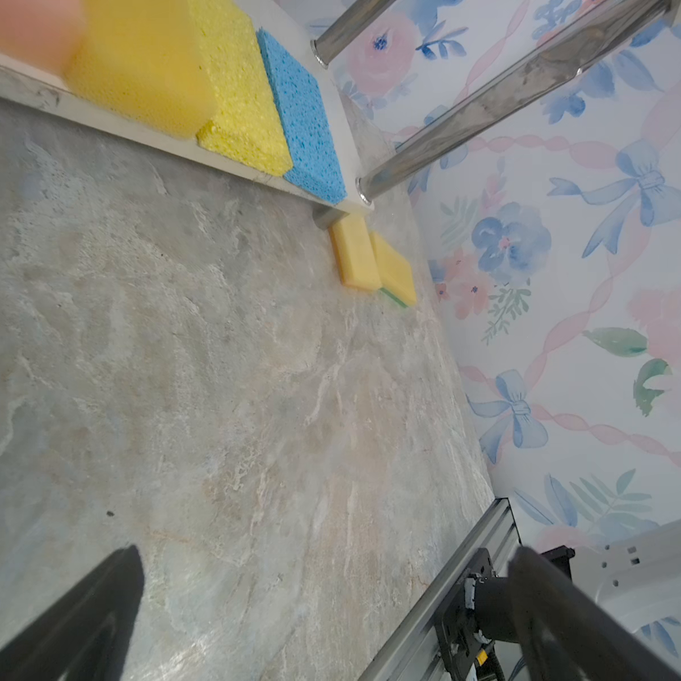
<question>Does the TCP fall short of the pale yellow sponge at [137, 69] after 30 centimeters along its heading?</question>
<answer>No</answer>
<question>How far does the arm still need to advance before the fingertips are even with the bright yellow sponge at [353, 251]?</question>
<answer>Roughly 41.2 centimeters</answer>
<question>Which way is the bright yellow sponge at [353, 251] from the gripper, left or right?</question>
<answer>Right</answer>
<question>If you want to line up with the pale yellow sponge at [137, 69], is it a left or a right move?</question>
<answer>Left</answer>
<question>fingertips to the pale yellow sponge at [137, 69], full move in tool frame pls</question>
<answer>8.5 centimeters to the left, 11.8 centimeters up, 15.5 centimeters forward</answer>
